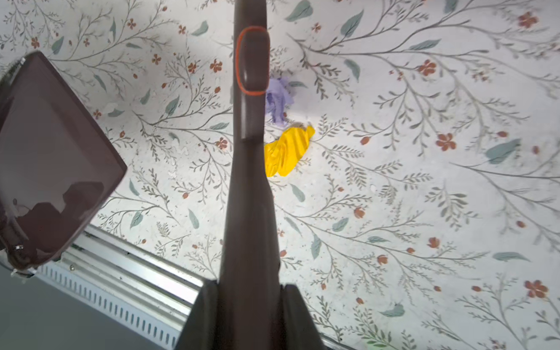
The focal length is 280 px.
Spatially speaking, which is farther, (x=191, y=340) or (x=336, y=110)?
(x=336, y=110)

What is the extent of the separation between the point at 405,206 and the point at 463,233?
0.06 metres

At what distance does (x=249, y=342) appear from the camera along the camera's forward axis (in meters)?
0.08

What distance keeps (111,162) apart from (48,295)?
444 millimetres

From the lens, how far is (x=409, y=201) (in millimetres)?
339

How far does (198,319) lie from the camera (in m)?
0.08

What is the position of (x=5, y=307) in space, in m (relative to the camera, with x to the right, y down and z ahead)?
(-0.541, 0.242, 0.532)

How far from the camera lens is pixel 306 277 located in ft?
1.26

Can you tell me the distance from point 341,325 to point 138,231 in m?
0.31

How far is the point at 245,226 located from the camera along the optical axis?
10.4 centimetres

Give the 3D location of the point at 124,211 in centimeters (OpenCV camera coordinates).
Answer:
(-24.3, 5.2, 42.7)

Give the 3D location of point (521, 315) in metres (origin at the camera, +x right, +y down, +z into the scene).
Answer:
(0.246, 0.133, 0.339)

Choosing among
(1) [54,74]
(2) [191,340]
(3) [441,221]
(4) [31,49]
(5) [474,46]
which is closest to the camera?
(2) [191,340]

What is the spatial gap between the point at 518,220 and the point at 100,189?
403mm

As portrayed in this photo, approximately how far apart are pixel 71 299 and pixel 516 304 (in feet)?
2.08

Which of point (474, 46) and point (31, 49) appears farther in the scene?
point (31, 49)

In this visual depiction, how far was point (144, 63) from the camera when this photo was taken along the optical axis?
0.37m

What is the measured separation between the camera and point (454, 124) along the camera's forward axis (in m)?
0.31

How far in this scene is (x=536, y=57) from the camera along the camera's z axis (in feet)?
0.94

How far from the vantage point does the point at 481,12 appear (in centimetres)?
28.8

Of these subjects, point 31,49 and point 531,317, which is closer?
point 531,317

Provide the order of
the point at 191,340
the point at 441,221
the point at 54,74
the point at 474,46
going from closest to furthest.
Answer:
the point at 191,340, the point at 54,74, the point at 474,46, the point at 441,221

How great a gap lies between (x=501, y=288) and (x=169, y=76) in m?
0.45
